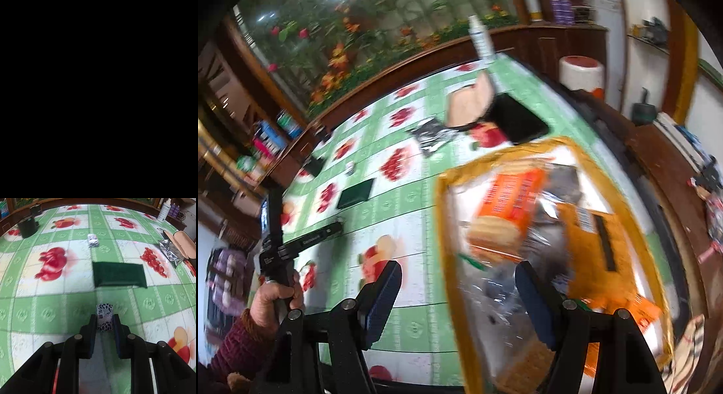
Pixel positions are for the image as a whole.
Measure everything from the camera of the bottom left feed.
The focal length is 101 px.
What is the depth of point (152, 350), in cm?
6.2
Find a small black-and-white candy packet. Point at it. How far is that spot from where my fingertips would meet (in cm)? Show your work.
Where the fingertips would meet: pixel (104, 317), depth ≈ 13.1 cm
Small black-and-white candy packet: pixel (104, 317), depth ≈ 11.7 cm
Forward = object depth - fingertip depth = 11.7 - 13.1 = -1.4 cm
Right of the fingertips ≈ 0.0 cm
Down from the fingertips ≈ -0.3 cm
Total distance = sqrt(forward^2 + right^2 + down^2) = sqrt((-1.4)^2 + 0.0^2 + (-0.3)^2) = 1.4 cm
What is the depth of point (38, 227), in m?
0.23
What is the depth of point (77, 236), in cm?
21.4
